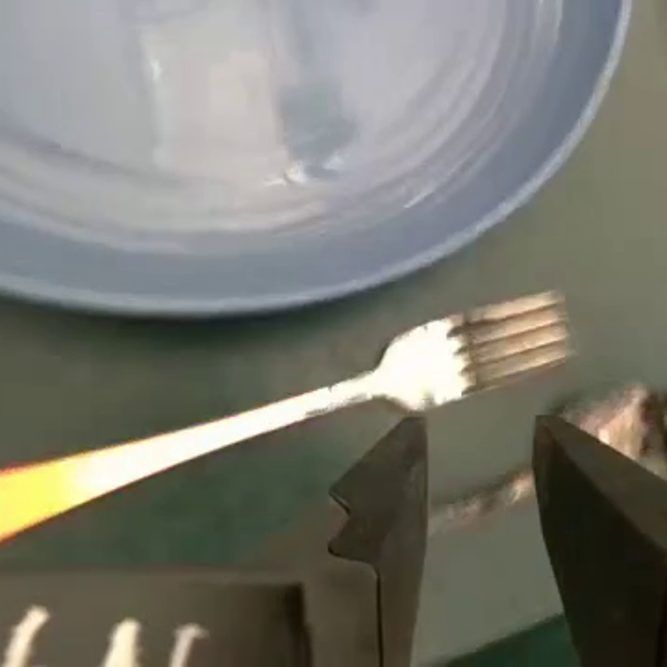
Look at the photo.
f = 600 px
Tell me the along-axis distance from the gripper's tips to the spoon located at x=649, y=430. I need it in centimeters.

About 6.2 centimeters.

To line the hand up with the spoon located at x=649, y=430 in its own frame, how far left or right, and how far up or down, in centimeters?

To line the gripper up with the spoon located at x=649, y=430 in its own frame, it should move 5.9 centimeters to the right and 3.4 centimeters down.

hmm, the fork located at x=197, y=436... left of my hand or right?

Should be left.

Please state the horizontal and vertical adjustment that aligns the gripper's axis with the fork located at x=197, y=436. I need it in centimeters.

The in-plane displacement from the gripper axis to the fork located at x=197, y=436 amounts to 6.7 centimeters to the left and 2.1 centimeters down.

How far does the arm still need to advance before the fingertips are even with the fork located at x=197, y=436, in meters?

That'd be 0.037 meters.

